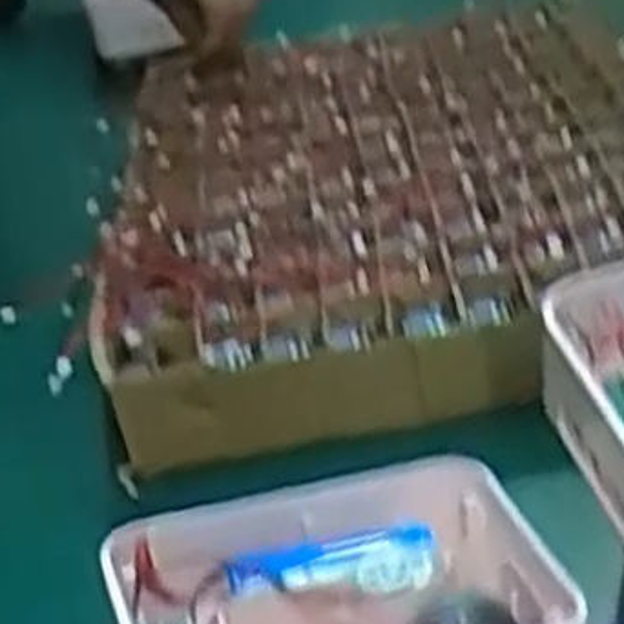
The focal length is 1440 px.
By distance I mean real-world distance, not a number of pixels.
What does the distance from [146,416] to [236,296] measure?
0.070 metres

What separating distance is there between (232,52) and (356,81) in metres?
0.067

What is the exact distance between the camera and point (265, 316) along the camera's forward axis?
22.69 inches

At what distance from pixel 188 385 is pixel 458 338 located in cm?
10.5

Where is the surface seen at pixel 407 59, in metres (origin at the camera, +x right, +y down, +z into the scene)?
(0.052, -0.136, 0.789)

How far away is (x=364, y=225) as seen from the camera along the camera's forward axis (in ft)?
2.097

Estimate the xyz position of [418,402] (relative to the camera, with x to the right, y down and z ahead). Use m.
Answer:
(0.041, 0.035, 0.551)

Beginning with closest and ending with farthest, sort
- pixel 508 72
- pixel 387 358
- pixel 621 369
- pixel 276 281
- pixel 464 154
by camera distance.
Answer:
pixel 621 369 < pixel 387 358 < pixel 276 281 < pixel 464 154 < pixel 508 72

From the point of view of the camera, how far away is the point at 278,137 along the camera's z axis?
0.727 metres

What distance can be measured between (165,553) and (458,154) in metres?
0.312

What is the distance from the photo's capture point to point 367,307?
57.0cm

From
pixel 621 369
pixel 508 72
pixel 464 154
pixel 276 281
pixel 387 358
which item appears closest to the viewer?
pixel 621 369

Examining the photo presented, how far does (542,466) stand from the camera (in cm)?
51.7

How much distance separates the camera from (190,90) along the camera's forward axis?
0.793 meters

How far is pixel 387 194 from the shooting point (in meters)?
0.651

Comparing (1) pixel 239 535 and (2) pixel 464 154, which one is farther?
(2) pixel 464 154

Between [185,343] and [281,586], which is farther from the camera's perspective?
[185,343]

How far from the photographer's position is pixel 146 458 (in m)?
0.569

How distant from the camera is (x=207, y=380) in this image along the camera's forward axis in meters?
0.555

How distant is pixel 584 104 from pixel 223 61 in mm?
197

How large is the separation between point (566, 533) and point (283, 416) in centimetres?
12.3

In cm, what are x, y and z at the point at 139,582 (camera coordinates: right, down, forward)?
(-5.1, 8.0, 42.7)

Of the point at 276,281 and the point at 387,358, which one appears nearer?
the point at 387,358
